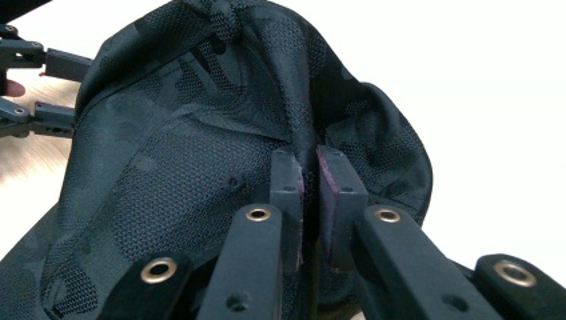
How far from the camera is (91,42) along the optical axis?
1.034ft

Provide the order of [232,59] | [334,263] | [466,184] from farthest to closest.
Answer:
[466,184]
[232,59]
[334,263]

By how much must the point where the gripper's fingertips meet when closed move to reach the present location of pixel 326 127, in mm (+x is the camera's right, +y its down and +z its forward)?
(13, -19, 24)

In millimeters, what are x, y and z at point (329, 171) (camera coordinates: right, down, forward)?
(15, 3, 86)

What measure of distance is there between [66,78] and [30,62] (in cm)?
2.5

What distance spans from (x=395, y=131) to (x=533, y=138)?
0.368 feet

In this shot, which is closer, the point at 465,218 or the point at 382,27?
the point at 465,218

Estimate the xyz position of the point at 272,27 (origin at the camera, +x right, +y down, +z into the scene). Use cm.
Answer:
(-0.2, -4.3, 9.3)

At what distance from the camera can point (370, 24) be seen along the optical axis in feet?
0.864

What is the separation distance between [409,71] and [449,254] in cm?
14.1

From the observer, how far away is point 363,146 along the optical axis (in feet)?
0.458

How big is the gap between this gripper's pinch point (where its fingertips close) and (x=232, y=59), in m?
0.052

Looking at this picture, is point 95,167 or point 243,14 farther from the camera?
point 95,167

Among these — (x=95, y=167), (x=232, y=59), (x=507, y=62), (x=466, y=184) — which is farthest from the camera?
(x=507, y=62)

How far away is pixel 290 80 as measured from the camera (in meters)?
0.092

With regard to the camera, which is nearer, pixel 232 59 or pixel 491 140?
pixel 232 59

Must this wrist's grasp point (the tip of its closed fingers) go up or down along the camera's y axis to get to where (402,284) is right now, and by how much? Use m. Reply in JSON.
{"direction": "down", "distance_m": 0.019}

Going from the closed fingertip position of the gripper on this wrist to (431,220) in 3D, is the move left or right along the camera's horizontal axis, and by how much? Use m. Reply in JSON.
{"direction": "right", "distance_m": 0.074}

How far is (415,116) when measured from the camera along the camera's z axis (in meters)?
0.196

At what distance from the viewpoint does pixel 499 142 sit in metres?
0.177

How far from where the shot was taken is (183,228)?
0.302 ft

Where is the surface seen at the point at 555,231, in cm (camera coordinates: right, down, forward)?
(14.0, 3.6, 14.5)

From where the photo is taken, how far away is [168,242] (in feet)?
0.298

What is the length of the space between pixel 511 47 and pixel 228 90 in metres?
0.233

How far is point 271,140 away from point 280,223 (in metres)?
0.039

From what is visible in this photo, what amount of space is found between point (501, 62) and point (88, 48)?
387mm

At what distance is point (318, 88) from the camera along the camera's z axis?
124 mm
